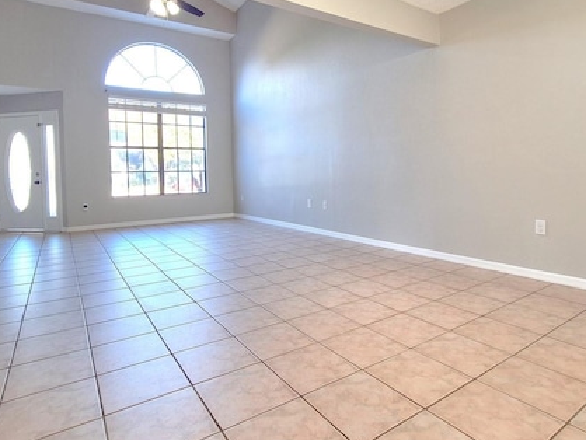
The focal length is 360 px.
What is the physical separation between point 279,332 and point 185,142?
5737 mm

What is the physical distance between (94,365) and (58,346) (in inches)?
14.7

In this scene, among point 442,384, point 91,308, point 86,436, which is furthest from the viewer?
point 91,308

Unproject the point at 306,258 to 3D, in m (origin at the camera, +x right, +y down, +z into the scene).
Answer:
(0.15, 0.39, 4.02)

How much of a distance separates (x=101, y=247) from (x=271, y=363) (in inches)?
150

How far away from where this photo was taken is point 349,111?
4560 millimetres

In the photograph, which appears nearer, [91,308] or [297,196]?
[91,308]

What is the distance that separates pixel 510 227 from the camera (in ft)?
10.5

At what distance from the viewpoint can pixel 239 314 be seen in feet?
8.34

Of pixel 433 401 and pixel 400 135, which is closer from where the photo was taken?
pixel 433 401

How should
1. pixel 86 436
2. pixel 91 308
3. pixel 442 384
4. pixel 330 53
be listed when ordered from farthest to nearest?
1. pixel 330 53
2. pixel 91 308
3. pixel 442 384
4. pixel 86 436

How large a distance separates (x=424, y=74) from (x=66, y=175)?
5.73 metres

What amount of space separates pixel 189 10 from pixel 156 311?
13.0 feet

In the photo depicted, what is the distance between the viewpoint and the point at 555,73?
271cm

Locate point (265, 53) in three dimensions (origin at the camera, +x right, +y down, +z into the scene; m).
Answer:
(-0.48, -2.92, 6.02)

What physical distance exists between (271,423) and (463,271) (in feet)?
8.26

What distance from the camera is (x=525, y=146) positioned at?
2.98 metres

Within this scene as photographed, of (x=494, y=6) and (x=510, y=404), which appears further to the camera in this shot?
(x=494, y=6)

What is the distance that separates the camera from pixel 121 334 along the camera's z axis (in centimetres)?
230

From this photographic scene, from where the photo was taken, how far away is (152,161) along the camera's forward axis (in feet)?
22.3

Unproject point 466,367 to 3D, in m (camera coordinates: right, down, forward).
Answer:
(0.84, 0.69, 1.84)

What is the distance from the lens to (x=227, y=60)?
7.19 m

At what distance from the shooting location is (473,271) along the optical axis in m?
3.37
